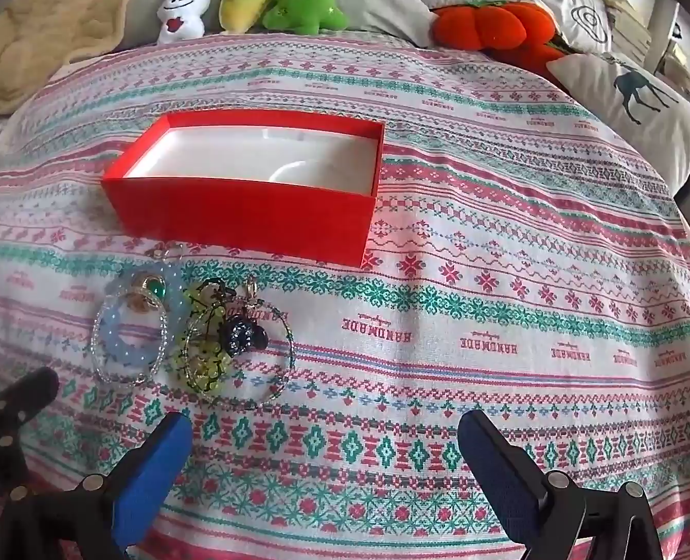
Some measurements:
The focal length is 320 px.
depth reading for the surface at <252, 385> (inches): 5.9
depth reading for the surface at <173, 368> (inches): 6.0
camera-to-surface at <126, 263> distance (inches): 7.4
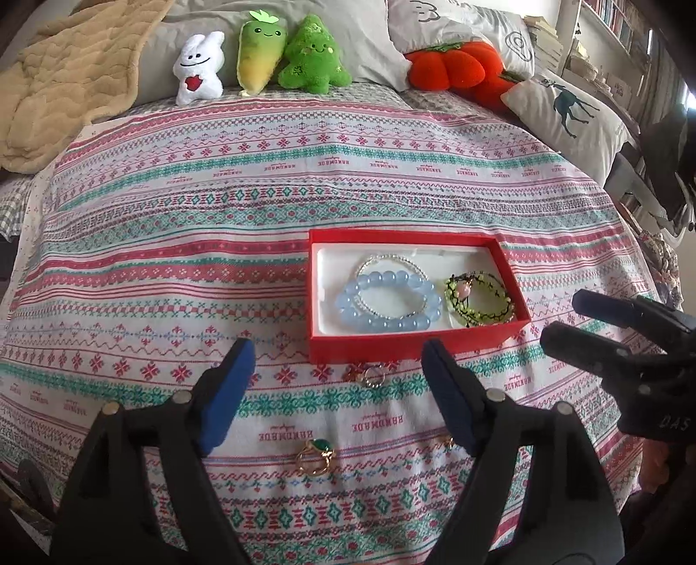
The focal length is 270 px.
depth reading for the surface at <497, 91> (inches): 21.8
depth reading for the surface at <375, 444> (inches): 6.7
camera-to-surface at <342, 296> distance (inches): 7.6
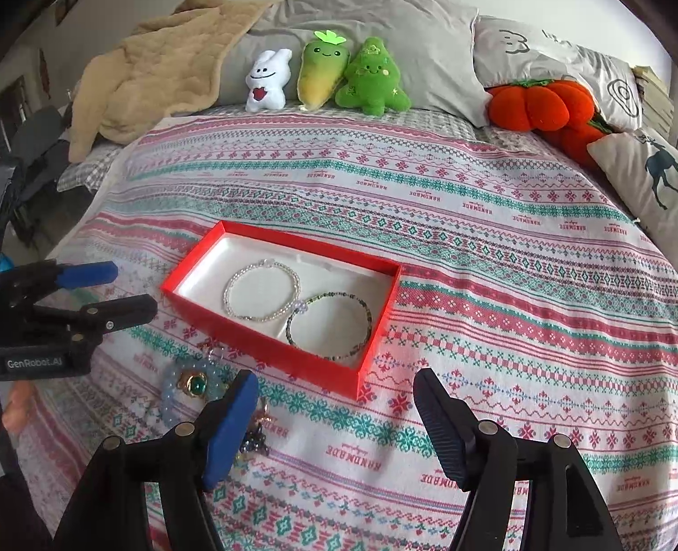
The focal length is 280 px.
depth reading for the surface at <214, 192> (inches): 14.0
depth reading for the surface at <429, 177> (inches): 13.9
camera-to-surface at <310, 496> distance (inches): 5.6
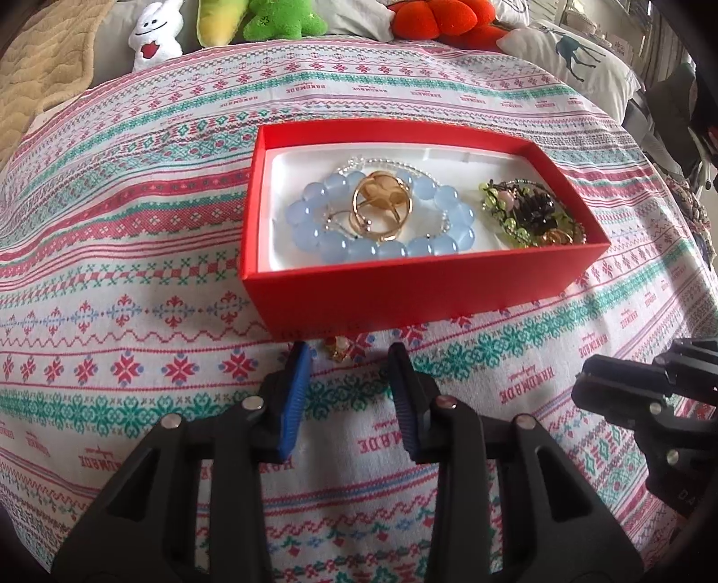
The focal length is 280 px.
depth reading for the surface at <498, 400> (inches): 4.3
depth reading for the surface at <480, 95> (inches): 11.0
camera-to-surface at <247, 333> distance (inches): 4.8
